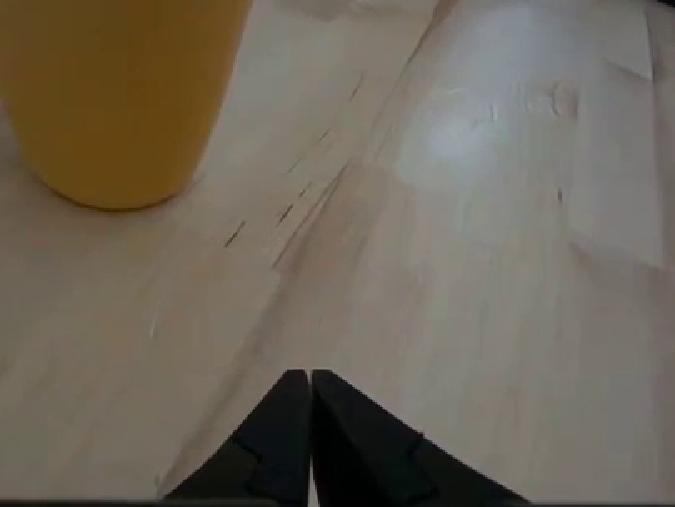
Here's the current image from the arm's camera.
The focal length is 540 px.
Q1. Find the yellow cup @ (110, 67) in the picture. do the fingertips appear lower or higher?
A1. lower

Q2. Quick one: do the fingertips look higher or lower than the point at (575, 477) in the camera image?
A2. higher

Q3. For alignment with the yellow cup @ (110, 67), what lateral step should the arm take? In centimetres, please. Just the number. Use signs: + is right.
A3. -4.7

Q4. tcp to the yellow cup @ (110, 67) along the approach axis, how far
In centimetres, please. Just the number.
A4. 4.5

